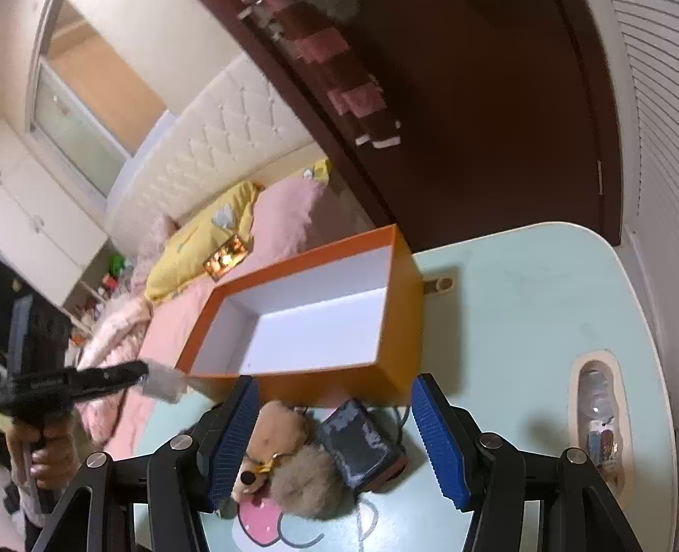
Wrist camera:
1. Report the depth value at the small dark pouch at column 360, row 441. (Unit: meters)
Estimated at 0.177 meters.
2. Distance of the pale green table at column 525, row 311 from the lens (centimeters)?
I'd say 20.7 centimeters.
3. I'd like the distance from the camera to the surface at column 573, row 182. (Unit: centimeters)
About 63.8 centimeters.
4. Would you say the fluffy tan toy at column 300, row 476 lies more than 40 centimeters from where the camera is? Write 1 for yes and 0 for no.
0
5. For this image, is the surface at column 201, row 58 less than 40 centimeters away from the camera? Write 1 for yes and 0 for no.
0
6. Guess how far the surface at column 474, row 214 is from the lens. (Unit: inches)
Its depth is about 34.1 inches.
